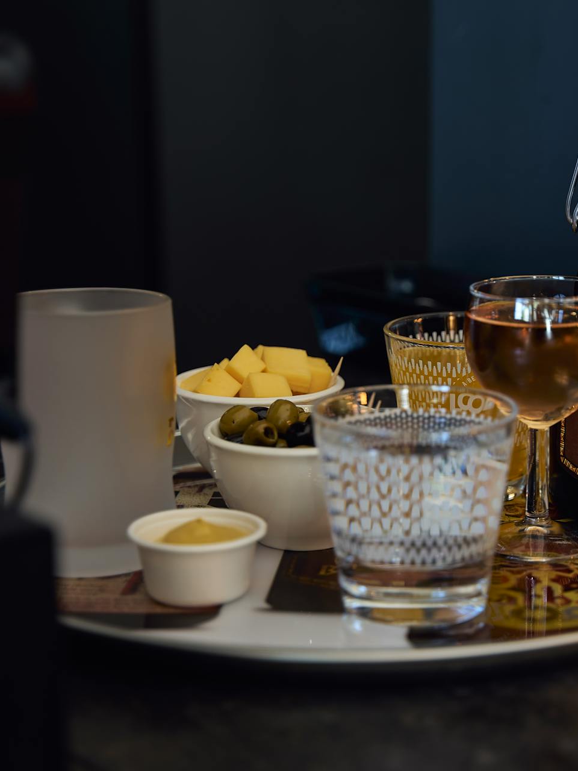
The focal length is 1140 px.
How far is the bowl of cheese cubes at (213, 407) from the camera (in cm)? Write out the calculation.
Endpoints: (201, 464), (339, 376)
Physical size ~ 13.8 cm
Size in pixels = sqrt((339 - 201)**2 + (464 - 376)**2) = 164 px
Distance = focal length * physical size / size in pixels = 1140 * 13.8 / 164 = 95.9 cm
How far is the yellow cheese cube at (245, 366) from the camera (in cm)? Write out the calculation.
Endpoints: (231, 375), (255, 351)
Physical size ~ 2.9 cm
Size in pixels = sqrt((255 - 231)**2 + (375 - 351)**2) = 34 px
Distance = focal length * physical size / size in pixels = 1140 * 2.9 / 34 = 97.2 cm
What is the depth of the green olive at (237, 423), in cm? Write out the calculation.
Endpoints: (222, 438), (252, 409)
Physical size ~ 3.2 cm
Size in pixels = sqrt((252 - 222)**2 + (438 - 409)**2) = 42 px
Distance = focal length * physical size / size in pixels = 1140 * 3.2 / 42 = 86.9 cm
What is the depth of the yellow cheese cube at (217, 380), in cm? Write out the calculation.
Endpoints: (194, 388), (240, 387)
Physical size ~ 3.9 cm
Size in pixels = sqrt((240 - 194)**2 + (388 - 387)**2) = 46 px
Distance = focal length * physical size / size in pixels = 1140 * 3.9 / 46 = 96.7 cm
